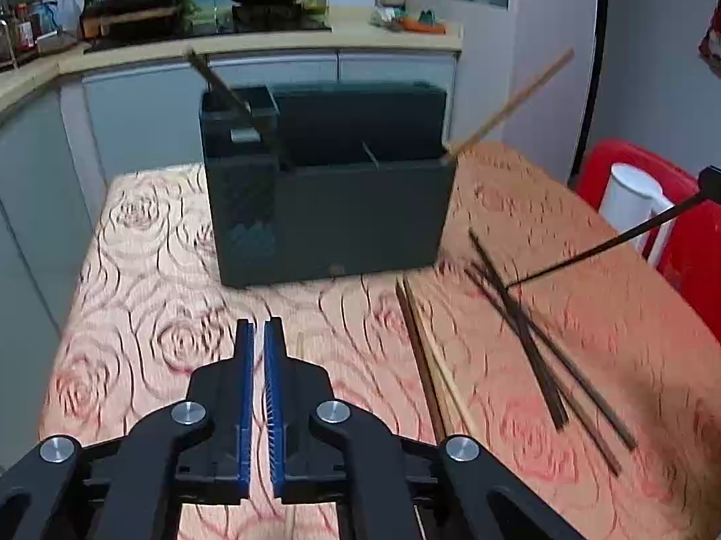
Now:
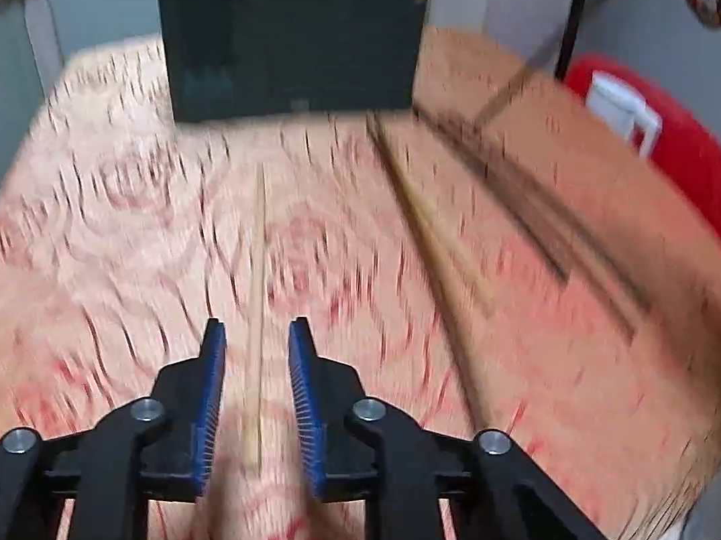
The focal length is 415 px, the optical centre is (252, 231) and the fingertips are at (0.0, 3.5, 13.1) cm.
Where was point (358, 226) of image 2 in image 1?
[384, 397]
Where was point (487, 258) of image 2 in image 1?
[493, 419]
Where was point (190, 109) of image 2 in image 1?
[236, 275]
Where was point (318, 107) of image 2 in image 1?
[353, 272]
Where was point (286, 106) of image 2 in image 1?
[323, 272]
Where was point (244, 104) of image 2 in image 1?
[285, 272]
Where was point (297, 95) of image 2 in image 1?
[334, 261]
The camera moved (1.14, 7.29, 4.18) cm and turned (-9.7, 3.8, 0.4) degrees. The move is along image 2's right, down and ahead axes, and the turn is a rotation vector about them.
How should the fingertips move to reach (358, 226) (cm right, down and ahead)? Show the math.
In image 1: (384, 397)
Lens distortion: too large to triangulate
Depth ≈ 24.0 cm
Right of the camera ≈ 6.3 cm
Down from the camera ≈ -0.3 cm
Offset = (right, down, depth) - fingertips = (6.3, -0.3, 24.0) - (0.0, 3.5, 13.1) = (6.3, -3.8, 10.9) cm
Between the fingers? no
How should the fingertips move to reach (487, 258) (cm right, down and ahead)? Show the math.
In image 1: (493, 419)
Lens distortion: too large to triangulate
Depth ≈ 21.8 cm
Right of the camera ≈ 14.0 cm
Down from the camera ≈ 1.6 cm
Offset = (right, down, depth) - fingertips = (14.0, 1.6, 21.8) - (0.0, 3.5, 13.1) = (14.0, -1.9, 8.7) cm
Between the fingers? no
